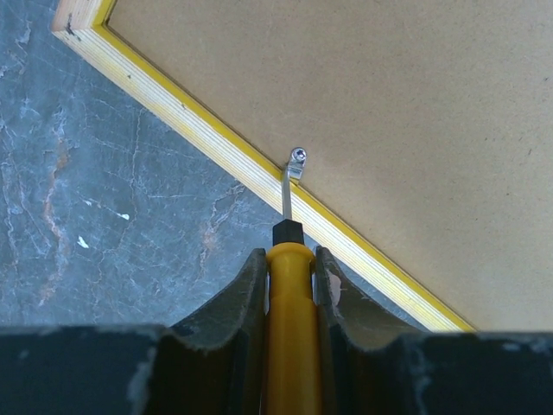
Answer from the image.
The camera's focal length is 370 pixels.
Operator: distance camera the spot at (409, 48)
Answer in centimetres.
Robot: Depth: 15 cm.
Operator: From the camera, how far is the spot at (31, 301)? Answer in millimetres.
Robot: Somewhere near 320 mm.
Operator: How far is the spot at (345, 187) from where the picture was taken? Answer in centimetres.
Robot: 19 cm from the camera.
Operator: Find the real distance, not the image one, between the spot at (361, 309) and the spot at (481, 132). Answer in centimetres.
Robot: Straight line: 12 cm.
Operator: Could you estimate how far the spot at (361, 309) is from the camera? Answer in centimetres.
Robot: 9 cm, roughly.
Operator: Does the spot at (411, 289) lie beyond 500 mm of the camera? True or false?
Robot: false
